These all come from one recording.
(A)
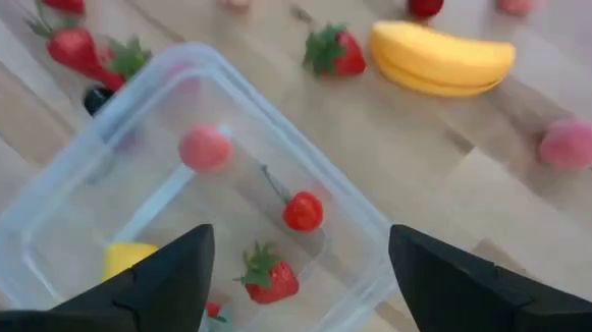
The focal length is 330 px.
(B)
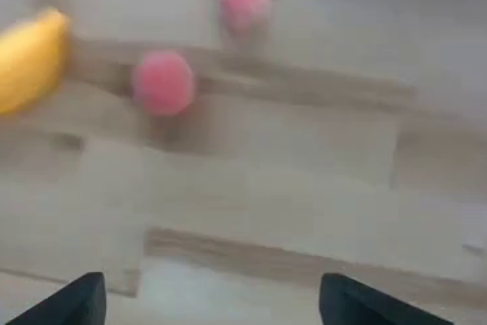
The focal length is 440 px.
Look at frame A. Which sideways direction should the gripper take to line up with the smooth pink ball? right
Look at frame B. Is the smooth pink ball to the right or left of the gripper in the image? left
